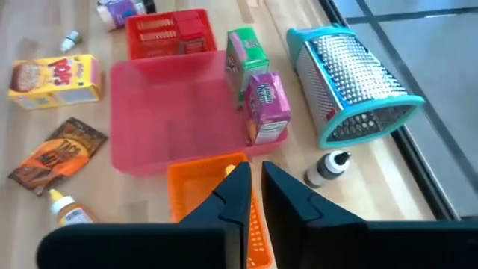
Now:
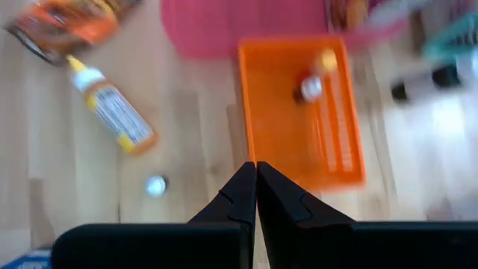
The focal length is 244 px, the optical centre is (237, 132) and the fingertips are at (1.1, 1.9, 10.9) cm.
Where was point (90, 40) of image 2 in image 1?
[67, 174]
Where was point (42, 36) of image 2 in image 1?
[32, 178]
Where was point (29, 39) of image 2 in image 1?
[23, 181]
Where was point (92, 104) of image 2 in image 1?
[62, 224]
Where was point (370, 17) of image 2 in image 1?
[258, 136]
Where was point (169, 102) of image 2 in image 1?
[123, 212]
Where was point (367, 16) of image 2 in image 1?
[256, 135]
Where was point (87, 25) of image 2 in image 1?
[66, 163]
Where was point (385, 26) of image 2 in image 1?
[274, 138]
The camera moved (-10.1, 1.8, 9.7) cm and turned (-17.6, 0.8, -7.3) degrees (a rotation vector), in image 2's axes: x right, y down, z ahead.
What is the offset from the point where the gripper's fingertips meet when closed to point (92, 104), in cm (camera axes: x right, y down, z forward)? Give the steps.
Match in image 1: (62, 224)
Lens distortion: small
With the camera's turn undone = (62, 224) rotated by (17.6, -0.8, 7.3) degrees = (61, 124)
Parallax in x = 61 - 92 = -31 px
Pixels from centre = 61 - 237 = -176 px
Depth = (focal length * move right - pixels from centre * move ahead) / parallax = (244 * (-10.1) - (-176) * 9.7) / (-31) = (-2464.4 - (-1707.2)) / (-31) = -757.2 / (-31) = 24.4 cm
Right of the camera ~ -14.7 cm
Down from the camera ~ -2.8 cm
From the fingertips = (right, down, depth) - fingertips = (-14.7, -2.8, 24.4) - (1.1, 1.9, 10.9) = (-15.8, -4.7, 13.5) cm
Is that point where the fingertips would close? no
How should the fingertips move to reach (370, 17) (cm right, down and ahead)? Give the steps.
Match in image 1: (258, 136)
Lens distortion: small
With the camera's turn undone = (258, 136) rotated by (17.6, -0.8, 7.3) degrees = (260, 62)
Parallax in x = 260 - 370 = -110 px
Pixels from centre = 260 - 237 = 23 px
Depth = (focal length * move right - pixels from centre * move ahead) / parallax = (244 * (-10.1) - 23 * 9.7) / (-110) = (-2464.4 - 223.1) / (-110) = -2687.5 / (-110) = 24.4 cm
Right of the camera ~ 13.5 cm
Down from the camera ~ -11.7 cm
From the fingertips = (right, down, depth) - fingertips = (13.5, -11.7, 24.4) - (1.1, 1.9, 10.9) = (12.4, -13.6, 13.5) cm
Is that point where the fingertips would close? no
